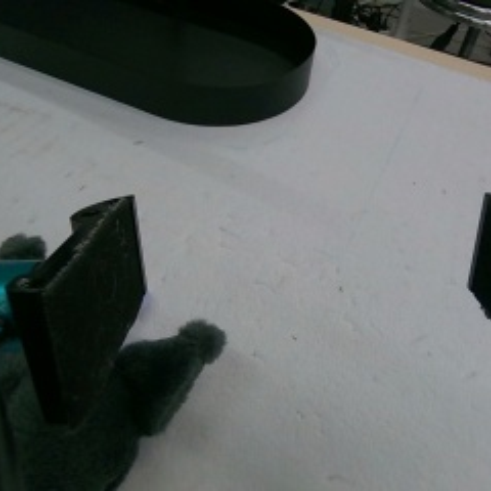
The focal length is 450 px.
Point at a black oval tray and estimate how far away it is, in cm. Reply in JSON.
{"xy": [201, 60], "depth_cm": 35.5}
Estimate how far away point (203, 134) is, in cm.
29.4
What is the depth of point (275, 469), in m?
0.17
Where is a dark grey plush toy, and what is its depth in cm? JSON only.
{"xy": [74, 459], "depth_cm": 12.5}
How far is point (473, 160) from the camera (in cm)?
30.5
